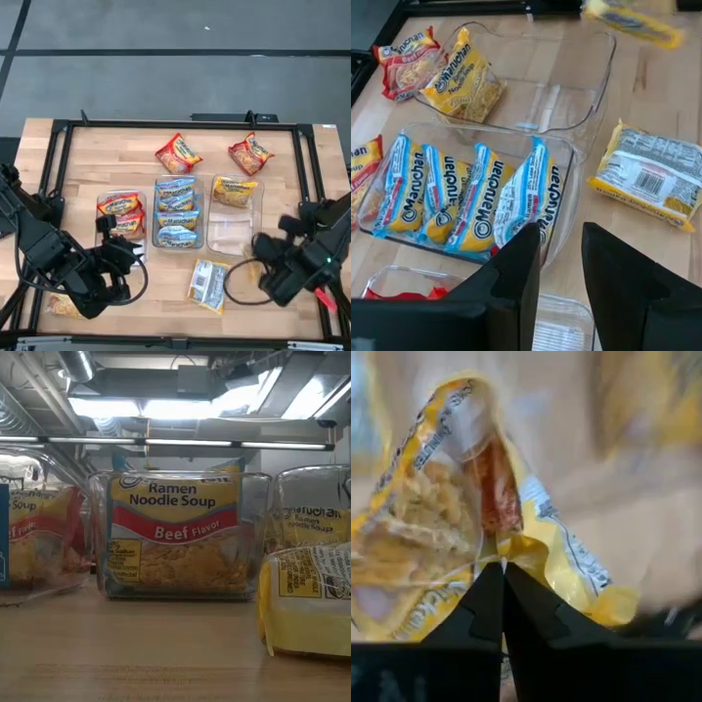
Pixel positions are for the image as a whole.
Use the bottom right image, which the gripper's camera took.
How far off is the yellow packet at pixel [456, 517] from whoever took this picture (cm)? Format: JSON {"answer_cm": 11.6}
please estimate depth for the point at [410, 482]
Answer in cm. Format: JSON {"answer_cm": 10.9}
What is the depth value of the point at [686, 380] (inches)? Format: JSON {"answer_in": 13.2}
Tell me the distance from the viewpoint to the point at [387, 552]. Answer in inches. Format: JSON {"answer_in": 4.6}
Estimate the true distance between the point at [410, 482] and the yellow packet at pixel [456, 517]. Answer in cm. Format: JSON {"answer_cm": 2.1}
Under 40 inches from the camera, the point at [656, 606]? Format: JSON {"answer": true}
